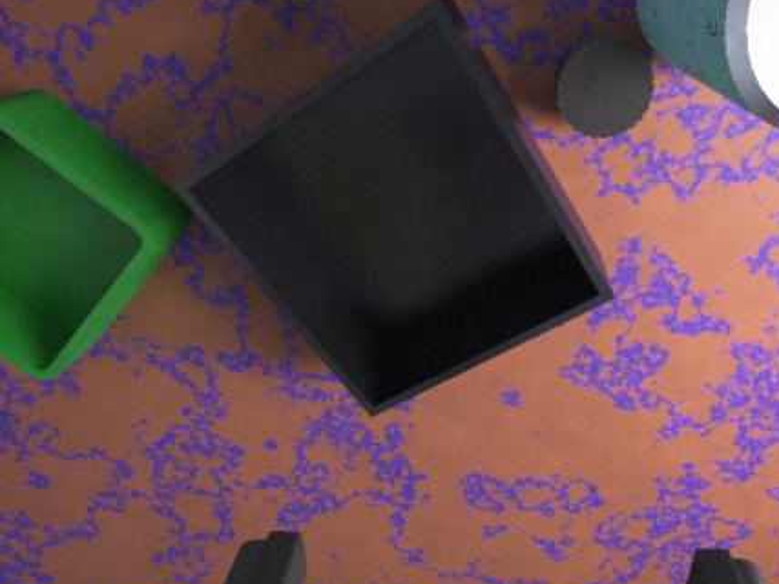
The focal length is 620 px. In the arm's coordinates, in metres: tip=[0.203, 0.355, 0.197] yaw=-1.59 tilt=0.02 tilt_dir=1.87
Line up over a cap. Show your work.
Cap: at (602, 86)
Where the gripper would land: (499, 236)
Offset right in the picture ≈ 0.040 m
Offset up in the picture ≈ 0.076 m
Picture right, in the arm's axes = (cos(yaw), sin(yaw)) = (cos(-1.59), sin(-1.59)) = (-0.019, -1.000)
Picture up, in the arm's axes = (-sin(yaw), cos(yaw)) = (1.000, -0.019)
Move = offset right * picture right + offset up * picture up = 0.040 * (-0.019, -1.000) + 0.076 * (1.000, -0.019) = (0.075, -0.041) m
New position = tip + move = (0.203, 0.355) + (0.075, -0.041) = (0.278, 0.314) m
Length of the move = sqrt(0.075^2 + (-0.041)^2) = 0.085 m
Lined up before the move (within 0.02 m)? 0.085 >= 0.02, so no
